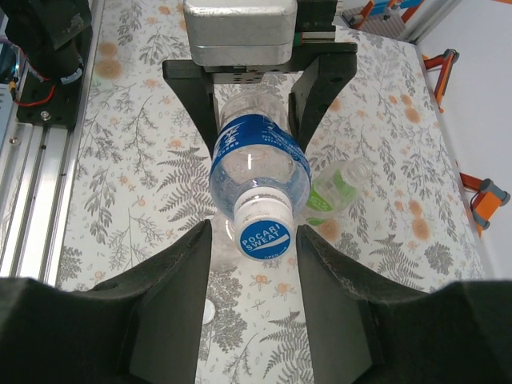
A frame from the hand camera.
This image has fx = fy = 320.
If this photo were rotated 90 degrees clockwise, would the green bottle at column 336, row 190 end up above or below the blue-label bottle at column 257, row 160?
below

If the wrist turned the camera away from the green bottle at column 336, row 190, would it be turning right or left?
left

